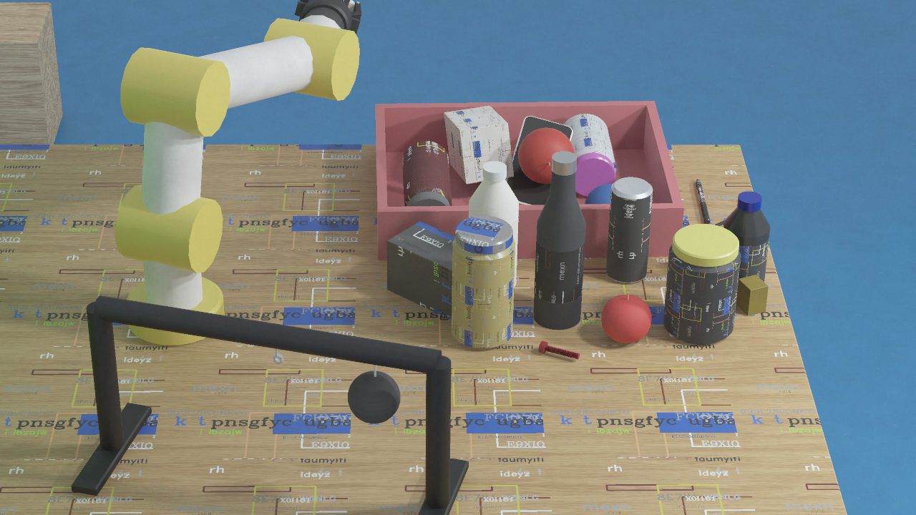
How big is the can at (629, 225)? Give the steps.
Real size ≈ 14.0 cm
Edge pixels: (626, 283), (632, 178)
Size in pixels = √((632 - 626)² + (283 - 178)²) = 105 px
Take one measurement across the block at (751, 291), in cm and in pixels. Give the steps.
Real size ≈ 5.2 cm
Edge pixels: (749, 315), (754, 274)
Size in pixels = √((754 - 749)² + (315 - 274)²) = 41 px
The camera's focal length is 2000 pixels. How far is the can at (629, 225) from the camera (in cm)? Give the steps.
Depth = focal length × real size / size in pixels = 2000 × 14.0 / 105 = 266.7 cm
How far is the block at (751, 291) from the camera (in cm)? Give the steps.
Depth = focal length × real size / size in pixels = 2000 × 5.2 / 41 = 253.7 cm
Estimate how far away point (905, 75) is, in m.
4.59
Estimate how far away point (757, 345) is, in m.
2.48
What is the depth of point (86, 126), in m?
4.34
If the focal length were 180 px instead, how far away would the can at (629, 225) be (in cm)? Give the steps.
Depth = focal length × real size / size in pixels = 180 × 14.0 / 105 = 24.0 cm
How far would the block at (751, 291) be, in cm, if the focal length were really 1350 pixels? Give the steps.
Depth = focal length × real size / size in pixels = 1350 × 5.2 / 41 = 171.2 cm
